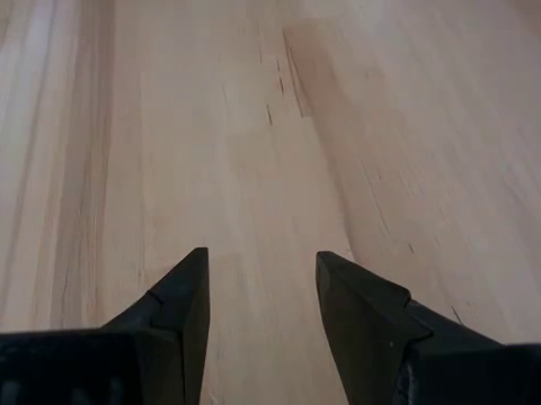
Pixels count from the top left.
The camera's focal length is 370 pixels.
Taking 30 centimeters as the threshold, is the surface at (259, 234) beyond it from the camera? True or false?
false
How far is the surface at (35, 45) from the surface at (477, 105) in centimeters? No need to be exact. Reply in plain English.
The distance is about 29 centimeters.
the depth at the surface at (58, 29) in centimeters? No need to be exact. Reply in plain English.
Looks like 26 centimeters.
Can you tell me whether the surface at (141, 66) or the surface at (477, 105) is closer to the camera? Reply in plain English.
The surface at (477, 105) is the nearer one.
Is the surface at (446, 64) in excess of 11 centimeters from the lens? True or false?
true
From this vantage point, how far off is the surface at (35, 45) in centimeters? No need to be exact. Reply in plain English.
25 centimeters from the camera.
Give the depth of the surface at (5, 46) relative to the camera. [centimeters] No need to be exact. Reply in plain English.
Close to 26 centimeters.
